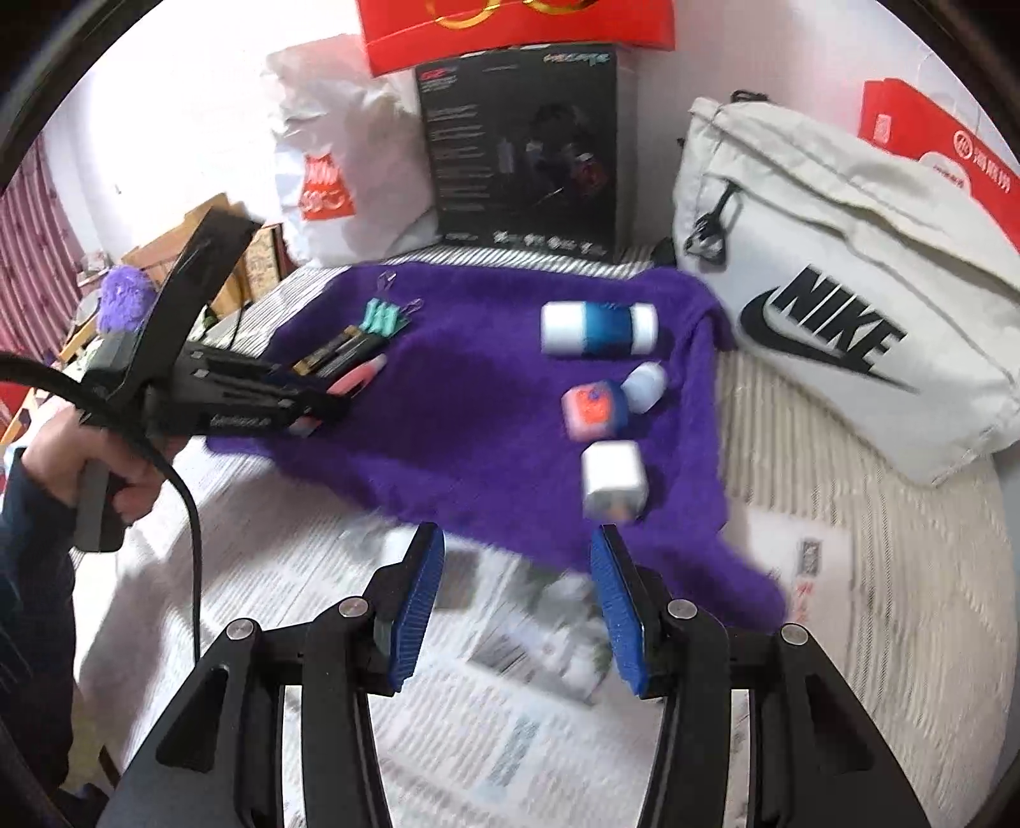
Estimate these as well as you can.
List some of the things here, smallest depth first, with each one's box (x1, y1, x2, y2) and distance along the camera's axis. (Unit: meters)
- orange and blue bottle: [562, 362, 667, 442], 0.213 m
- purple cloth: [209, 263, 785, 630], 0.239 m
- black headphone box: [416, 43, 636, 262], 0.304 m
- white plastic bag: [266, 36, 436, 266], 0.327 m

